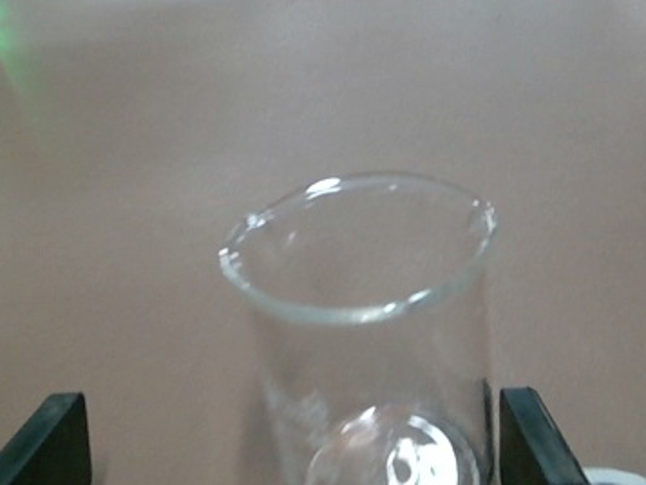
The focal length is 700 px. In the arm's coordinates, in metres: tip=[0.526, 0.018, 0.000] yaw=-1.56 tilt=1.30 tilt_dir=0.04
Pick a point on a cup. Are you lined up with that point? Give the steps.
Cup: pixel (361, 272)
Where the gripper would land if it went straight down: (298, 411)
Offset right in the image ≈ 0.016 m
Offset up in the image ≈ 0.046 m
Image right, in the arm's axes = (cos(yaw), sin(yaw)) = (cos(-1.56), sin(-1.56)) = (0.011, -1.000)
Image up, in the arm's axes = (-sin(yaw), cos(yaw)) = (1.000, 0.011)
Move = offset right * image right + offset up * image up = 0.016 * (0.011, -1.000) + 0.046 * (1.000, 0.011) = (0.046, -0.015) m
Target = tip + move = (0.526, 0.018) + (0.046, -0.015) = (0.572, 0.003) m
Length of the move = sqrt(0.046^2 + (-0.015)^2) = 0.048 m
Lined up (within 0.02 m)? 0.048 >= 0.02, so no
